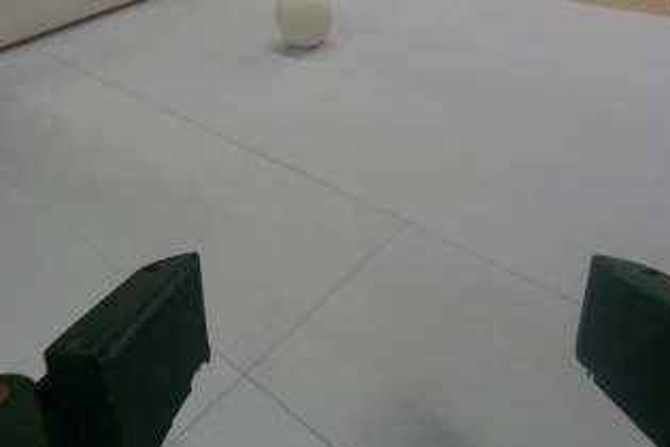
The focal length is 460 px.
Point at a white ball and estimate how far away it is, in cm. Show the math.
Pixel: (300, 28)
Opposite edges: (277, 23), (330, 23)
Apparent span = 330 - 277 = 53 px
Physical span ≈ 3.7 cm
Depth = focal length × physical span / apparent span = 460 × 3.7 / 53 = 32.1 cm
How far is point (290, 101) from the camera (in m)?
0.283
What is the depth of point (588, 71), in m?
0.288
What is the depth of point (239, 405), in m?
0.145
